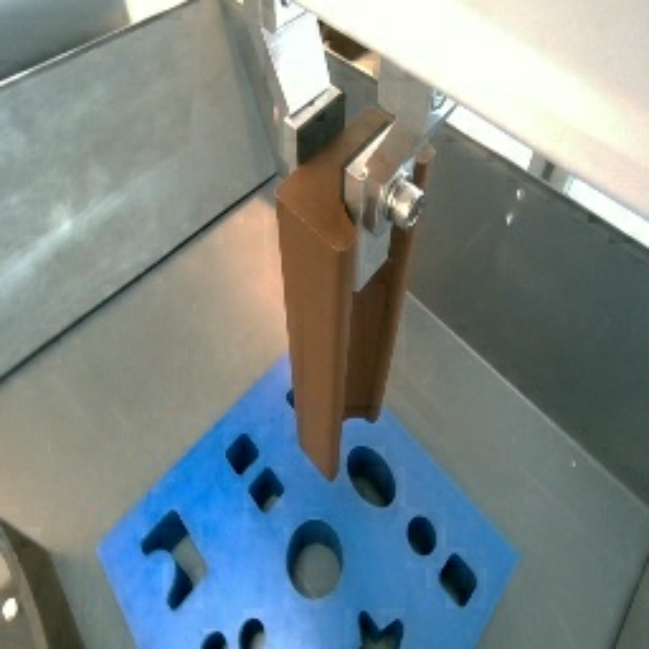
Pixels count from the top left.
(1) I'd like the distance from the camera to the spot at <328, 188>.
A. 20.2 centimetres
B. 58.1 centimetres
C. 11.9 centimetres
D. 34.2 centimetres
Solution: C
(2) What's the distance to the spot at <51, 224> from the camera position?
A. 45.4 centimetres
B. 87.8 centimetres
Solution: A
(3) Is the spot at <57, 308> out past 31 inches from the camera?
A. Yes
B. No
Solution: B
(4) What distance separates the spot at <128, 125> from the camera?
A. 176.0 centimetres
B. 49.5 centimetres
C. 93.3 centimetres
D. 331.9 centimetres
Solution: B
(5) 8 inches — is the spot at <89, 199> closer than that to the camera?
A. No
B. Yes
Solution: A
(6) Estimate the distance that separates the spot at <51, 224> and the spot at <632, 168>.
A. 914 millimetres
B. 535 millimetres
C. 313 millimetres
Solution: B
